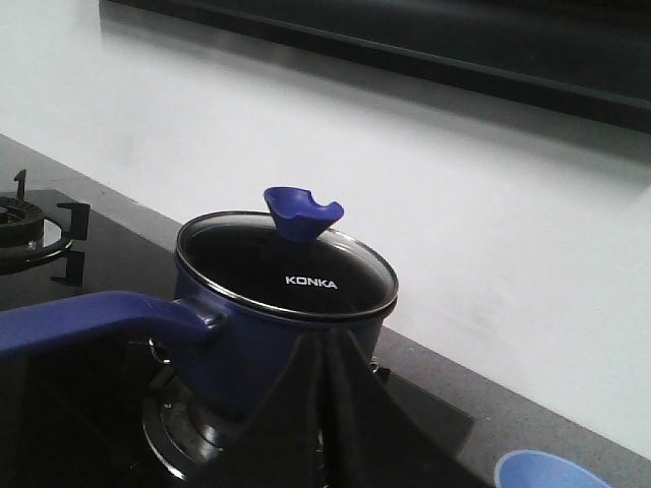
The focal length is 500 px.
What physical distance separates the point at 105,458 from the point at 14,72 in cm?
92.6

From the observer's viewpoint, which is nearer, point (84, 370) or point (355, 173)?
point (84, 370)

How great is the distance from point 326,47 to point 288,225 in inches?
12.75

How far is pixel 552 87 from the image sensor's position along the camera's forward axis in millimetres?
463

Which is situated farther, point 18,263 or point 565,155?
point 18,263

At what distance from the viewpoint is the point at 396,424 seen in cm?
7.5

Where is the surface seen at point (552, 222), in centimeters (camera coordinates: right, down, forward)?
(23.1, -1.1, 51.7)

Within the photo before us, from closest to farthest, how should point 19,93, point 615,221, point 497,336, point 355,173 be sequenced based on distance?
point 615,221
point 497,336
point 355,173
point 19,93

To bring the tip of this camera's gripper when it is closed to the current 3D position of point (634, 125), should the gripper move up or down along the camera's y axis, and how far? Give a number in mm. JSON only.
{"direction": "up", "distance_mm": 126}

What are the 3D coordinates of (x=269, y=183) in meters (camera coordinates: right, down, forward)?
(-0.085, -0.070, 0.705)

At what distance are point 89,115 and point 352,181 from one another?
0.54 meters

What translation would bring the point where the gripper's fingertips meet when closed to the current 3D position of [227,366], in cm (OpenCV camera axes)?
(-6.5, 5.3, 19.9)

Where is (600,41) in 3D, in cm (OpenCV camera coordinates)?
(24.1, -17.0, 44.6)

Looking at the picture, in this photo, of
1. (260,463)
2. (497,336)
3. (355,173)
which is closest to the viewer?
(260,463)

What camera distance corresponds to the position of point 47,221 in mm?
666

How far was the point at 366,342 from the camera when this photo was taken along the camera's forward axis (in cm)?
34.0

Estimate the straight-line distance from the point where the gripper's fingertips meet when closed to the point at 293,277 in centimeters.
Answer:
22.5

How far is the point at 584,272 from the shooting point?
0.51m

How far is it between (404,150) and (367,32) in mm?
139

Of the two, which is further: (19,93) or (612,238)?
(19,93)

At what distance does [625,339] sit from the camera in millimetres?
499

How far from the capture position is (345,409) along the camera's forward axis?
8.0 cm

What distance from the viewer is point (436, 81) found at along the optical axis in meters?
0.54

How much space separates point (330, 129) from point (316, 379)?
573 millimetres

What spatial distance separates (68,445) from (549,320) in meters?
0.46

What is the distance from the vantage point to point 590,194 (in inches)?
19.52

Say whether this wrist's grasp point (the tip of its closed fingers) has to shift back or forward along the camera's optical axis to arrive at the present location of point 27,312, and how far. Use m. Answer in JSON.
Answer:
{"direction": "forward", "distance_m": 0.104}
